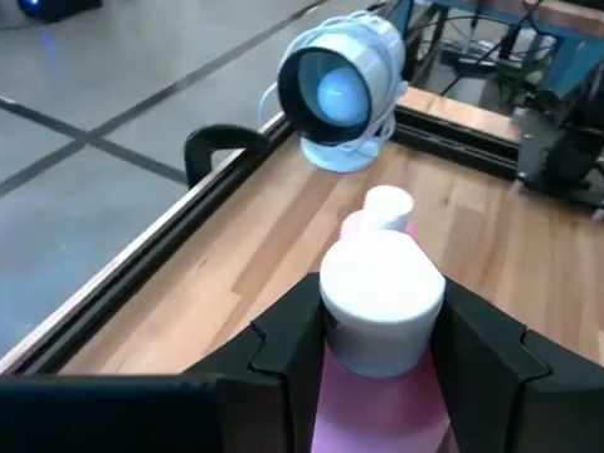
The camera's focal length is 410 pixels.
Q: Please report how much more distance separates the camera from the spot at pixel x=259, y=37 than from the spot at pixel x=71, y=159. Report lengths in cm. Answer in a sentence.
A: Measured from the camera, the spot at pixel x=259, y=37 sits behind the spot at pixel x=71, y=159 by 113.7cm.
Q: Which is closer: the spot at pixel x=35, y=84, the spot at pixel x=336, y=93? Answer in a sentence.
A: Checking the spot at pixel x=35, y=84 against the spot at pixel x=336, y=93, the one with less depth is the spot at pixel x=336, y=93.
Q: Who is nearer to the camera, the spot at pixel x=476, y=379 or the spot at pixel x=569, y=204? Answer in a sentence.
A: Looking at the spot at pixel x=476, y=379 and the spot at pixel x=569, y=204, the camera sits closer to the spot at pixel x=476, y=379.
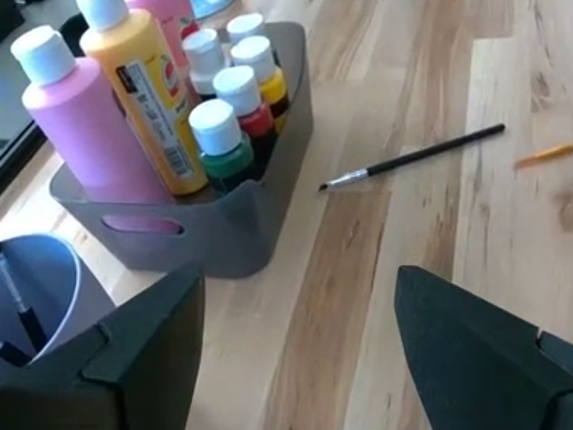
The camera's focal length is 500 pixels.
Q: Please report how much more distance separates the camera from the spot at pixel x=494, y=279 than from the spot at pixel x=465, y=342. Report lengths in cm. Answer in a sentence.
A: Measured from the camera, the spot at pixel x=494, y=279 sits behind the spot at pixel x=465, y=342 by 21.3cm.
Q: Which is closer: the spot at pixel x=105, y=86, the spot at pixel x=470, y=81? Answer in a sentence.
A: Checking the spot at pixel x=105, y=86 against the spot at pixel x=470, y=81, the one with less depth is the spot at pixel x=105, y=86.
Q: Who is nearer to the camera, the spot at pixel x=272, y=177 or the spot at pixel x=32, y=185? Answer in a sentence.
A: Looking at the spot at pixel x=272, y=177 and the spot at pixel x=32, y=185, the camera sits closer to the spot at pixel x=272, y=177.
